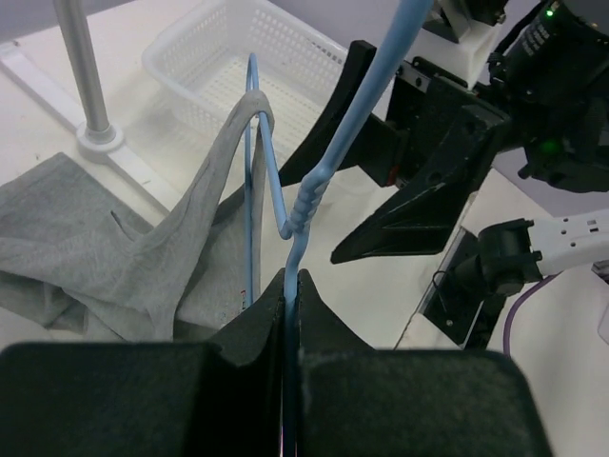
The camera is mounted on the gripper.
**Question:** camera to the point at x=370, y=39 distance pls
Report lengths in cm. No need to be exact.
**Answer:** Its depth is about 74cm.

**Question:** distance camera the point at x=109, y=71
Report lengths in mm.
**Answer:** The point at x=109, y=71 sits about 559mm away.

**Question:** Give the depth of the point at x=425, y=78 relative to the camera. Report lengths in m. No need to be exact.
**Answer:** Roughly 0.24m.

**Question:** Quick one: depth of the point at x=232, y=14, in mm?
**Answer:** Roughly 596mm from the viewpoint.

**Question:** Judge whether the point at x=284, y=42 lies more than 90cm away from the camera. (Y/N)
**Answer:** N

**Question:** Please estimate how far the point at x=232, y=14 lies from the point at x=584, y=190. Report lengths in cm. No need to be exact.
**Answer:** 56cm or so.

